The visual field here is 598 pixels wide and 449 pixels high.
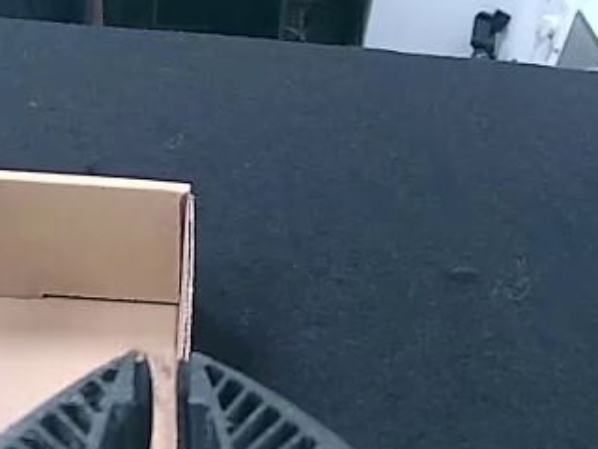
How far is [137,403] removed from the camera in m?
0.12

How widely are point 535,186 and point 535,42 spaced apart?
4.038ft

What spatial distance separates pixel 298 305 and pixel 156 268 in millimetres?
54

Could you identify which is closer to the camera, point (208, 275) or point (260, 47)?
point (208, 275)

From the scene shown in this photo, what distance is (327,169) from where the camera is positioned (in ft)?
1.21

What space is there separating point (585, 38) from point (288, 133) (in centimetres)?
104.9

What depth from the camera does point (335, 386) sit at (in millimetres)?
277

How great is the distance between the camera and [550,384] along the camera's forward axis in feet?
0.95

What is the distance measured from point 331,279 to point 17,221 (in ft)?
0.38

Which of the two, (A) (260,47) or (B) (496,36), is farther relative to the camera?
(B) (496,36)

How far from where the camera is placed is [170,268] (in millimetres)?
283

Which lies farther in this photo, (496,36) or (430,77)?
(496,36)

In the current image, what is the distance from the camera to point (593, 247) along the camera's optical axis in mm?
346

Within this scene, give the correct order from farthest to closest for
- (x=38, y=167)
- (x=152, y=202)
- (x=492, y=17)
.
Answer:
(x=492, y=17) > (x=38, y=167) > (x=152, y=202)

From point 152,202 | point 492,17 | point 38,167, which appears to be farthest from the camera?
point 492,17

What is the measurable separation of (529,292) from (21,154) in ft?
0.70

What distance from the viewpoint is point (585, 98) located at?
431 mm

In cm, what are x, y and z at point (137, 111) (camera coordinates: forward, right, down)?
(38.8, -7.5, -5.3)

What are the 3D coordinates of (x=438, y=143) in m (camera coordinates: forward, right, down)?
(0.391, 0.063, -0.037)

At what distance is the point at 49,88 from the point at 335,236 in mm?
161

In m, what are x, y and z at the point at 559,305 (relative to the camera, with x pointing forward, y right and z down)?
(0.318, 0.094, 0.030)

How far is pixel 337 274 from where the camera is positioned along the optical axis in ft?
1.04

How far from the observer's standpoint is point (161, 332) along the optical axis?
28.4cm
